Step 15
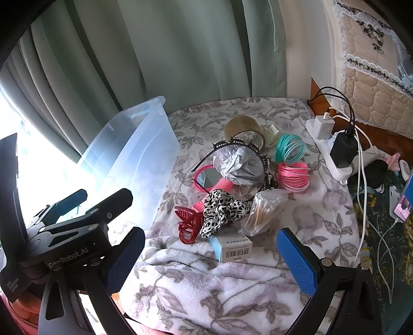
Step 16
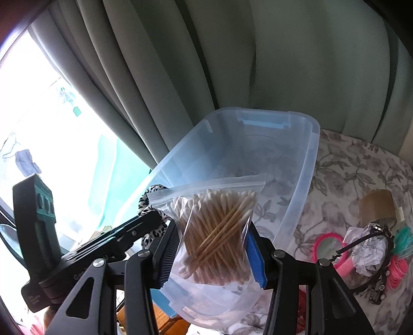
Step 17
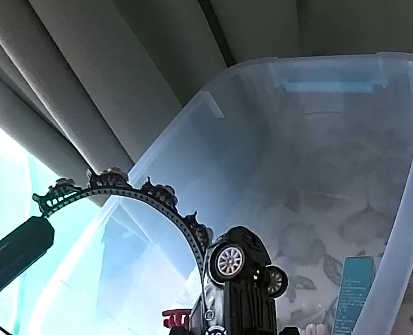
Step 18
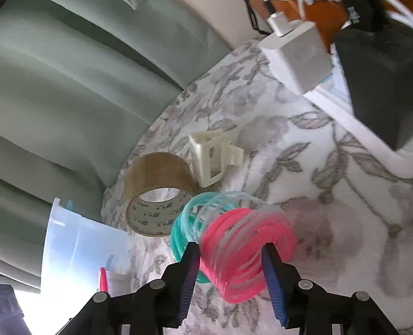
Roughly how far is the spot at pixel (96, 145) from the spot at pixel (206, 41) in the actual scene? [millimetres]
403 millimeters
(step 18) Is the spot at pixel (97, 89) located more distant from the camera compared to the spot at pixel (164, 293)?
Yes
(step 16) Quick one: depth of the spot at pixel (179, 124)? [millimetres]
300 millimeters
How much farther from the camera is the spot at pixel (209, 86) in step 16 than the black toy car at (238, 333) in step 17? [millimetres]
304 millimeters
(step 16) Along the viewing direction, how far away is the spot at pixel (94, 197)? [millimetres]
924 millimeters
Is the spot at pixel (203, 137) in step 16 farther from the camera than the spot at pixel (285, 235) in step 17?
No
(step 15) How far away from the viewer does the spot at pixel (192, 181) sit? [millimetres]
367 millimeters
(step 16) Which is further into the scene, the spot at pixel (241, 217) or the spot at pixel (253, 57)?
The spot at pixel (253, 57)
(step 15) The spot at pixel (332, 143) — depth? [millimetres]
260 millimeters
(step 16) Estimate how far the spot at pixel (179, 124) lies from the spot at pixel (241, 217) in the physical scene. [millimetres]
251 millimeters
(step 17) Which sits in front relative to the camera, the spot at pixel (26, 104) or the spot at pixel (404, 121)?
The spot at pixel (404, 121)
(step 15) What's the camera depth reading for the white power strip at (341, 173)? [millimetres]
241 millimeters
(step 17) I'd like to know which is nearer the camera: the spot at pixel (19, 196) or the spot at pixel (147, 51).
The spot at pixel (147, 51)
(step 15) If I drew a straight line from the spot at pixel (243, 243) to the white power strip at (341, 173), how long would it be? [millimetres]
249 millimeters
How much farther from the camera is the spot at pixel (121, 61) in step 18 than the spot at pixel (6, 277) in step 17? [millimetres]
231 millimeters
